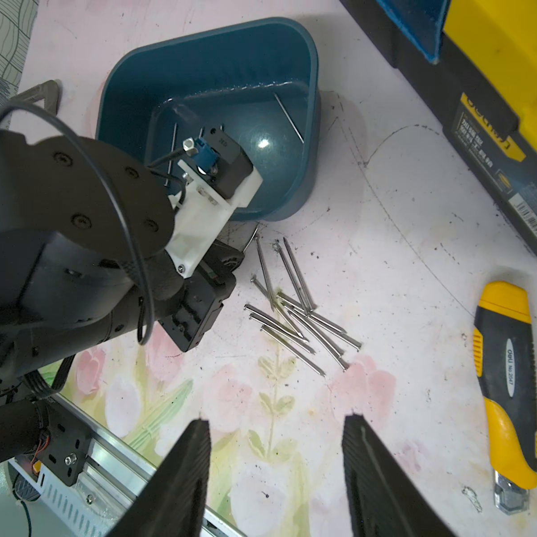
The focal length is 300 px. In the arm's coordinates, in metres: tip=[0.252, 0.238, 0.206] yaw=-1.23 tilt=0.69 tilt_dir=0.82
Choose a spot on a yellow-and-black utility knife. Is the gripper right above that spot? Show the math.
Yellow-and-black utility knife: pixel (502, 317)
Where the gripper would land: (352, 352)
Gap right in the image ≈ 0.111 m
Gap up in the image ≈ 0.031 m
Image right, in the arm's axes = (cos(yaw), sin(yaw)) = (cos(-1.23), sin(-1.23)) = (0.334, -0.942)
Image up, in the arm's axes = (-sin(yaw), cos(yaw)) = (0.942, 0.334)
Move = gap right × image right + gap up × image up = 0.111 × (0.334, -0.942) + 0.031 × (0.942, 0.334) = (0.066, -0.094) m
Goal = tip + move = (0.252, 0.238) + (0.066, -0.094) = (0.318, 0.144) m
Distance to move = √(0.066² + (-0.094)²) = 0.115 m
Lined up (within 0.02 m)? 0.115 ≥ 0.02, so no
